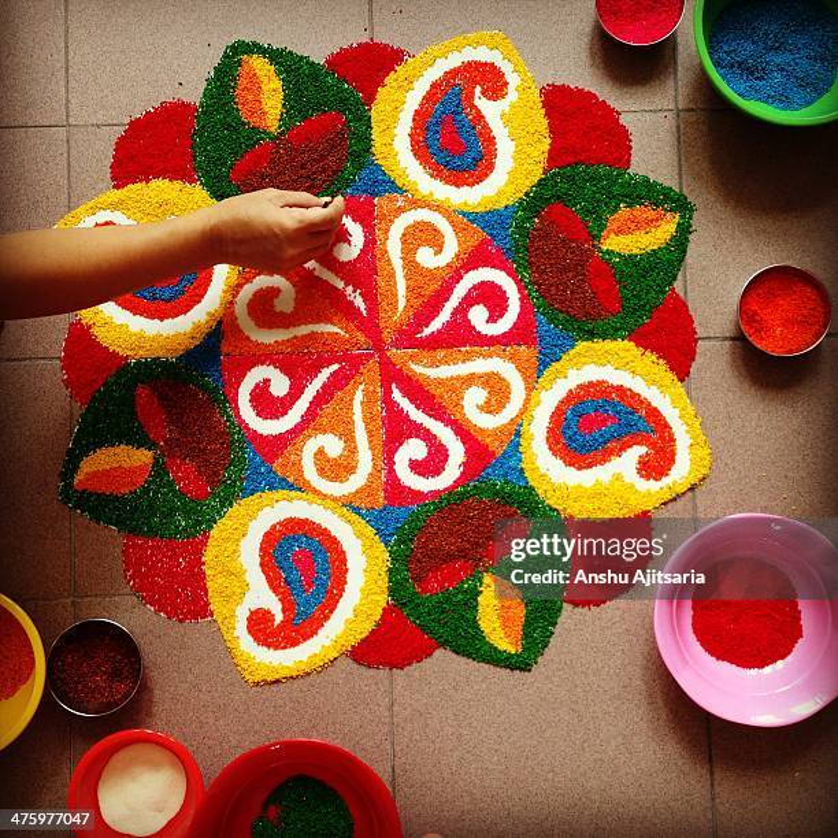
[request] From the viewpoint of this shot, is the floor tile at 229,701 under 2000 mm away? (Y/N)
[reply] Y
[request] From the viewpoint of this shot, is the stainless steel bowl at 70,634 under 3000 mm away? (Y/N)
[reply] Y
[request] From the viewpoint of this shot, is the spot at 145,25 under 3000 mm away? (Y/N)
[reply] Y
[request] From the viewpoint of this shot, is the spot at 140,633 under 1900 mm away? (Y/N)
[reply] Y
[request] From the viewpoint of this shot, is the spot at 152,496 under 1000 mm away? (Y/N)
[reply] N
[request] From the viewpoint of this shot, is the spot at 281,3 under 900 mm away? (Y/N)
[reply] N
